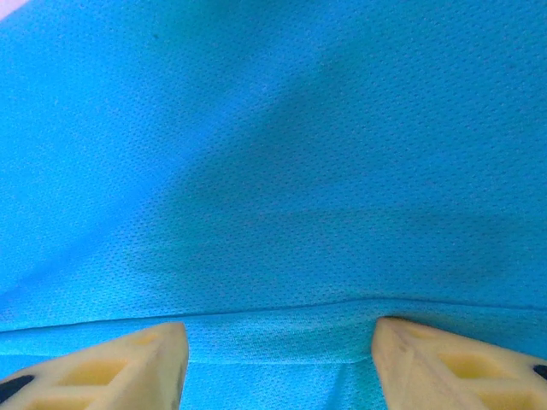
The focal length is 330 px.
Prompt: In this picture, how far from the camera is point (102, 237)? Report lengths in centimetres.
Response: Roughly 10.6 centimetres.

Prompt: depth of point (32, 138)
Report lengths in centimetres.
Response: Roughly 10.5 centimetres.

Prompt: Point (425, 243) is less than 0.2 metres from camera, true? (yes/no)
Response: Yes.

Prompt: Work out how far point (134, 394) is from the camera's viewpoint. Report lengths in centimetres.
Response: Roughly 6.2 centimetres.

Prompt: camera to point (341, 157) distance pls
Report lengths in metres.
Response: Roughly 0.090 metres.

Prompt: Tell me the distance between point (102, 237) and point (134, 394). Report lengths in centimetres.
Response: Roughly 5.9 centimetres.

